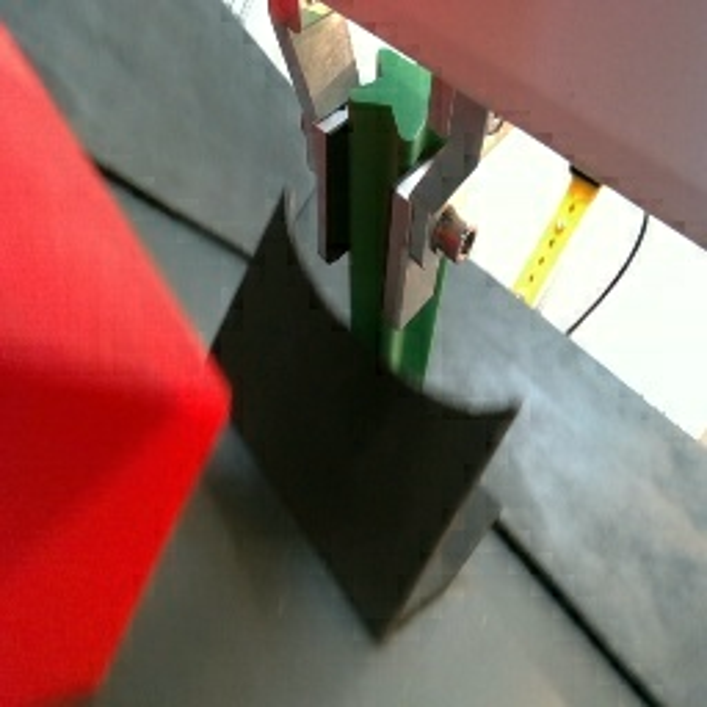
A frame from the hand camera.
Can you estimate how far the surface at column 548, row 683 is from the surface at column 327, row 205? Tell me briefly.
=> Just about 199 mm.
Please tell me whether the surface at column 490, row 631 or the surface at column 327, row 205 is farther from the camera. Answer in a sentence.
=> The surface at column 490, row 631 sits farther back.
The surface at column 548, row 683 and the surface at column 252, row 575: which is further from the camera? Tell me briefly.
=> the surface at column 548, row 683
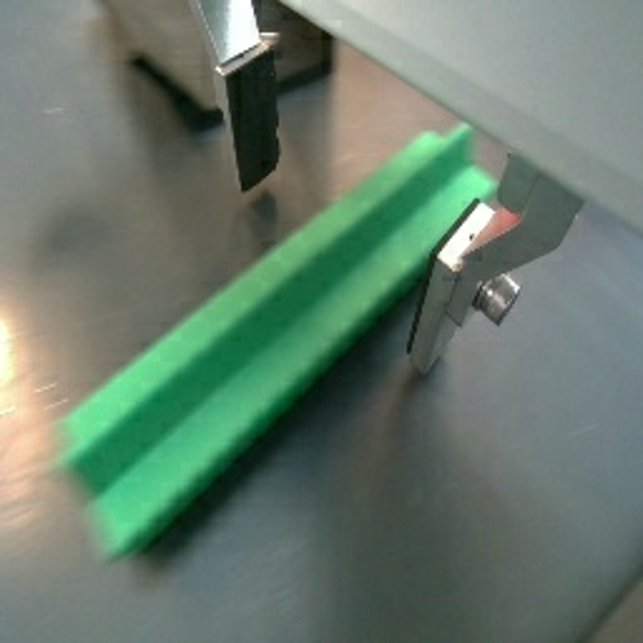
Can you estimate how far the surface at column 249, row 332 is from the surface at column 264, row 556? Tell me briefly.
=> Just about 48 mm.
